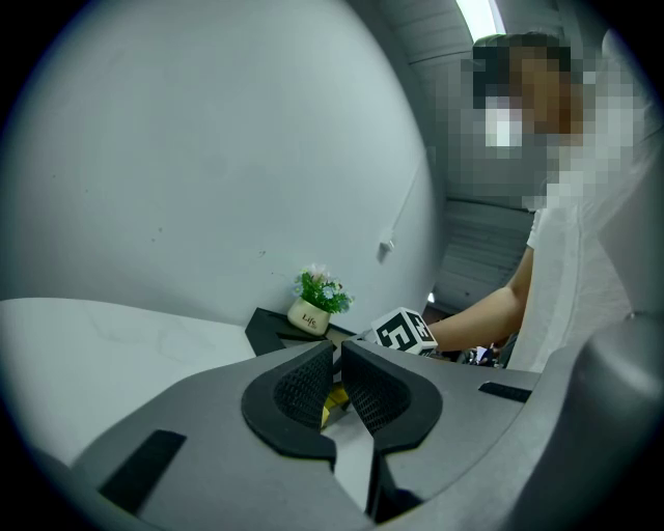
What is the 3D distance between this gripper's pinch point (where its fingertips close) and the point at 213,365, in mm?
271

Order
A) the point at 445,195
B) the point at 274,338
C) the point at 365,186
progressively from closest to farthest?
1. the point at 274,338
2. the point at 365,186
3. the point at 445,195

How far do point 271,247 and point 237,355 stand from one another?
283mm

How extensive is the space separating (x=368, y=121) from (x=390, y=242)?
0.57 metres

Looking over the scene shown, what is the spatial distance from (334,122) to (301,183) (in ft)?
0.85

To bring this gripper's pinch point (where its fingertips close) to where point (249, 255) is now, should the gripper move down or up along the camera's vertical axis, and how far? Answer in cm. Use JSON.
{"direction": "up", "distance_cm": 7.9}

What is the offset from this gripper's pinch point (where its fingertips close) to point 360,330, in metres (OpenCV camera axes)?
(0.153, 0.343, 0.799)

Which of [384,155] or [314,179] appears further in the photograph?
[384,155]

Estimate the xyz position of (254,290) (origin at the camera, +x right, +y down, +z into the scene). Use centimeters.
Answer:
(-22.6, 7.2, 41.5)

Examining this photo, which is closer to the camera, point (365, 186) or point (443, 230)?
point (365, 186)

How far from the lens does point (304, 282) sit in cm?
43.2

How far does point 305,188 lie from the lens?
17.13 inches

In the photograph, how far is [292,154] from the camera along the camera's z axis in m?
0.37

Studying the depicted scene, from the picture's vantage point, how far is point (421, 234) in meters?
1.22

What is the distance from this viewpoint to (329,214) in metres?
0.52

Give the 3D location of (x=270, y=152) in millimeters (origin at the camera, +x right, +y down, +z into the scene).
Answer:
(-164, -291, 337)

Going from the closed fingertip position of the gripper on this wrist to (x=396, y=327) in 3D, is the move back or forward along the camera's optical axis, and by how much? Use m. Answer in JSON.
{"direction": "forward", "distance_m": 0.099}

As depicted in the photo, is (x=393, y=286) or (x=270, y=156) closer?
(x=270, y=156)

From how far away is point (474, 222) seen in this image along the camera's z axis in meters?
1.69

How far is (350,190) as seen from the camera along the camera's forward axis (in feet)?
1.82

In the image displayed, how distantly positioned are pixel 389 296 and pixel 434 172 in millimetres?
1152

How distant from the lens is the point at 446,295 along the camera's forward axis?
4.31 meters

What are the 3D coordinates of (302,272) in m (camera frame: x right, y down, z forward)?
(-0.090, 0.019, 0.437)

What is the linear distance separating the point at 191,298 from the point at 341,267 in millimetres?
513

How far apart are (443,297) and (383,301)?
192.53 inches

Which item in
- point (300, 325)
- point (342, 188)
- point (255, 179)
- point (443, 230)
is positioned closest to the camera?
point (255, 179)

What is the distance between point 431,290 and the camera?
219.3cm
